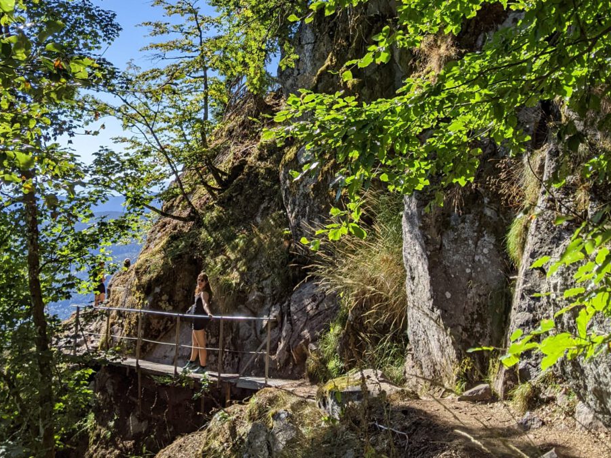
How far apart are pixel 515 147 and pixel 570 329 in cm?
164

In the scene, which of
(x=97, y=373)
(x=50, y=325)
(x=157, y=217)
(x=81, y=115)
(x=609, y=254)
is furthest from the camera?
(x=157, y=217)

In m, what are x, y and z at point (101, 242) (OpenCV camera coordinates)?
(-3.14, 0.21, 7.99)

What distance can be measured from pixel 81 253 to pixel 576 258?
7.02m

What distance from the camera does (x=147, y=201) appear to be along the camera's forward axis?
29.4 feet

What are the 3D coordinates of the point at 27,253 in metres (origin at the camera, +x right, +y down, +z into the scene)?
(-3.86, 0.34, 7.19)

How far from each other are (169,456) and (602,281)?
7.07 metres

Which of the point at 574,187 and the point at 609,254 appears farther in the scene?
the point at 574,187

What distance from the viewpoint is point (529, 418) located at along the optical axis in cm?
461

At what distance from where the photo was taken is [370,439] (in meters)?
4.66

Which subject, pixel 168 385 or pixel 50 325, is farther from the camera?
pixel 168 385

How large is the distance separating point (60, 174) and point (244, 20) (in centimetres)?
594

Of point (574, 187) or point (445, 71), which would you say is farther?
point (574, 187)

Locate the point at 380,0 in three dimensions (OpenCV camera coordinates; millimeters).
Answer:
(1403, -4260, 9788)

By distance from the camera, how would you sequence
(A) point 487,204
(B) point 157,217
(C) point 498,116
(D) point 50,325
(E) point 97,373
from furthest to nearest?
(B) point 157,217 → (E) point 97,373 → (D) point 50,325 → (A) point 487,204 → (C) point 498,116

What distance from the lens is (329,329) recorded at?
27.1ft

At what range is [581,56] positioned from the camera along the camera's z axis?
267 centimetres

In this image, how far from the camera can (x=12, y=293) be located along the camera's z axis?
6922mm

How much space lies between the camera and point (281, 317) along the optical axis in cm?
950

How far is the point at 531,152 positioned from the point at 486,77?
3.04 metres

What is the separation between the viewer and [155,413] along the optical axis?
9915mm

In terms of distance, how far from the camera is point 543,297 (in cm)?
485

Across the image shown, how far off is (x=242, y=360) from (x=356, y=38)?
6.33 metres
